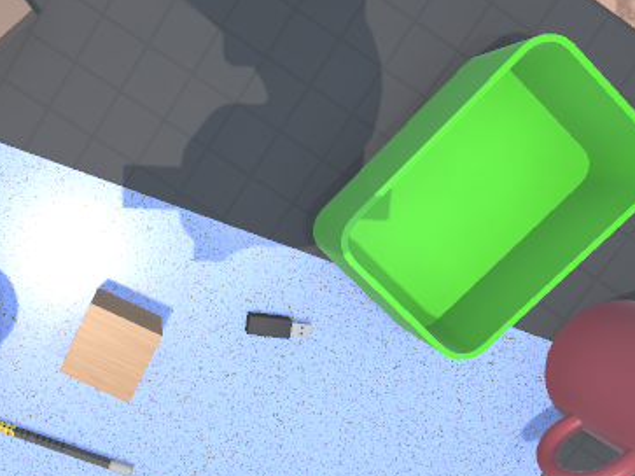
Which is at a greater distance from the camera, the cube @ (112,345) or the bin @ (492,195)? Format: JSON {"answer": "bin"}
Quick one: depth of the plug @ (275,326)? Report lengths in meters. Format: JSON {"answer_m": 0.351}
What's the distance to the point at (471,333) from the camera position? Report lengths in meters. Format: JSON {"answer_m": 0.350}
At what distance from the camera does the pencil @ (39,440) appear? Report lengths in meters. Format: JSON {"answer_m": 0.327}
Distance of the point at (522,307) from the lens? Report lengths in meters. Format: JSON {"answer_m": 0.339}
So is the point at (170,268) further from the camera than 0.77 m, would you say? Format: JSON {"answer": false}
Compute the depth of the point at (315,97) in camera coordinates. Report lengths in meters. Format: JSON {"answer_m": 0.352}
